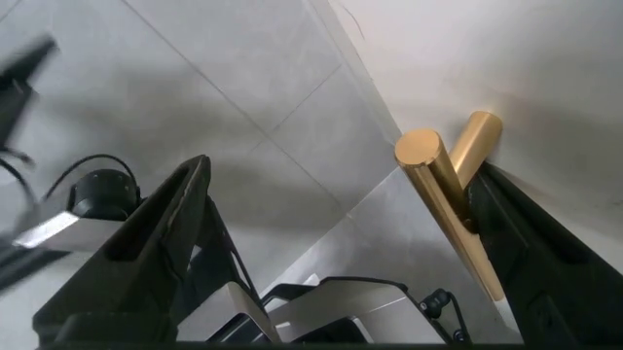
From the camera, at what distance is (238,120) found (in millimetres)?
824

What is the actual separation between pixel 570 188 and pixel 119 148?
0.803m

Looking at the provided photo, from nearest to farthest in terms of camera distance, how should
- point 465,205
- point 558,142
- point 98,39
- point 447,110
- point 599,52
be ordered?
point 465,205 < point 599,52 < point 558,142 < point 447,110 < point 98,39

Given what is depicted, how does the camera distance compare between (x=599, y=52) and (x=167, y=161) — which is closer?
(x=599, y=52)

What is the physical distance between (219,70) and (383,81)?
0.396 metres

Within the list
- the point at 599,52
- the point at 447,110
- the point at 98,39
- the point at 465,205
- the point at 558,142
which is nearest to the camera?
the point at 465,205

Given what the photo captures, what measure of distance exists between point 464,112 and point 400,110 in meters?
0.219

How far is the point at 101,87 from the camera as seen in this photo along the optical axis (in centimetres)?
64.3

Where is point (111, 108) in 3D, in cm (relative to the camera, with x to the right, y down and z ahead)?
(-42.5, -14.4, 66.9)

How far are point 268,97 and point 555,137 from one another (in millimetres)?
669

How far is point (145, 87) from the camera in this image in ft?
2.236

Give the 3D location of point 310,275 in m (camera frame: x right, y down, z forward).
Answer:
(-0.006, 0.361, 1.155)

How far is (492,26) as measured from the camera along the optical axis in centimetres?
23.9

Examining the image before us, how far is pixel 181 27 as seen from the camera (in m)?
0.658

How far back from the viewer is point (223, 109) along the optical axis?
790mm

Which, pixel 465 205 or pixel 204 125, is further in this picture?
pixel 204 125

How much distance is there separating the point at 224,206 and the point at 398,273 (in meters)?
0.557

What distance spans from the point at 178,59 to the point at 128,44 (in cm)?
9.7

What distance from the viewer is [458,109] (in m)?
0.397

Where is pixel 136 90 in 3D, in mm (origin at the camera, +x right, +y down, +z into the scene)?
(-375, -183, 678)

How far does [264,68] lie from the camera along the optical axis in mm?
787

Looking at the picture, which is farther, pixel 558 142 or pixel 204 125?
pixel 204 125

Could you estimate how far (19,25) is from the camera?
545 mm
